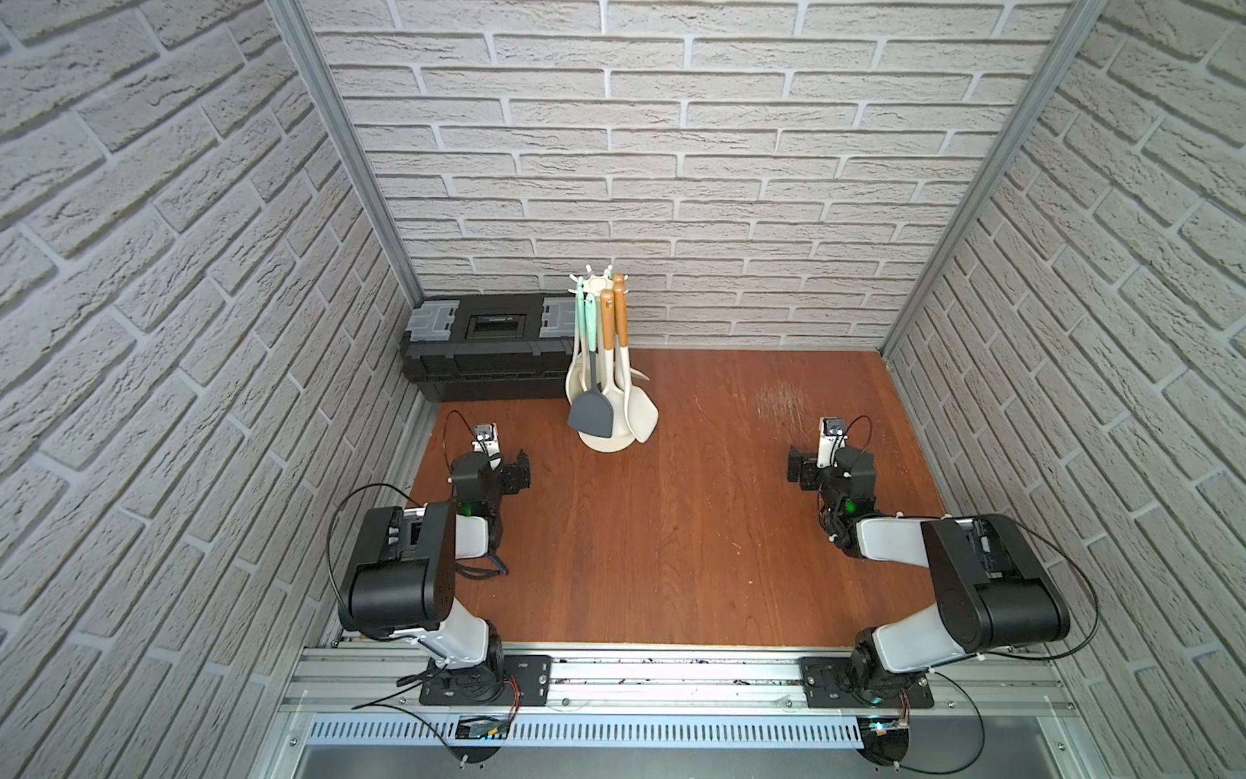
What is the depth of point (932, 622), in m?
0.541
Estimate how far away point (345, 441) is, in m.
0.881
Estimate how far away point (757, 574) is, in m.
0.870
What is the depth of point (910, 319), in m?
1.154
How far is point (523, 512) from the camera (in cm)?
94.8
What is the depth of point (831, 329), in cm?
123.4
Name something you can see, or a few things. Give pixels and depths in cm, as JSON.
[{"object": "black plastic toolbox", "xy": [454, 348], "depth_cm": 98.5}]
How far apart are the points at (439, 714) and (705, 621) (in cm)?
44.6
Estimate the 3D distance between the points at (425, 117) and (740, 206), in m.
0.614
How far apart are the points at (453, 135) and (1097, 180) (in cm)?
104.3
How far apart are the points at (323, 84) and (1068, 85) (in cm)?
120.6
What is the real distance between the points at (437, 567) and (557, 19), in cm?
79.4
